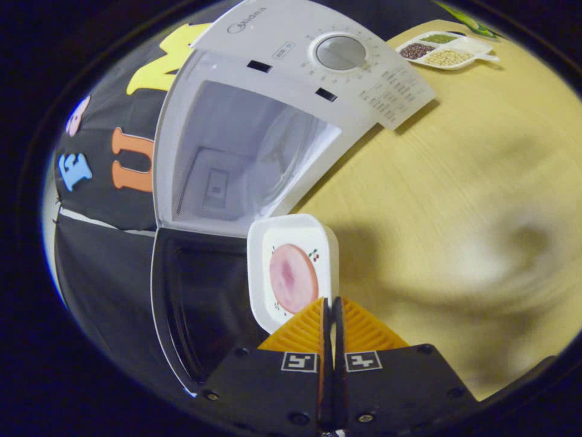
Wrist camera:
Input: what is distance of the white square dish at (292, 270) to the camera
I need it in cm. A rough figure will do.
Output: 19
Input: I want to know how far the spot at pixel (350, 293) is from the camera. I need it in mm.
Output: 224
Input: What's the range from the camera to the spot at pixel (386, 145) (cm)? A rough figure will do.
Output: 20
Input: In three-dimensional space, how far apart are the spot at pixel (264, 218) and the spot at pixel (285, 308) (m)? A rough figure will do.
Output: 0.22
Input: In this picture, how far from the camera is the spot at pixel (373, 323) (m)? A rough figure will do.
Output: 0.09
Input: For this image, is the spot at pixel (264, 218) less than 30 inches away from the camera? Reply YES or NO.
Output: YES
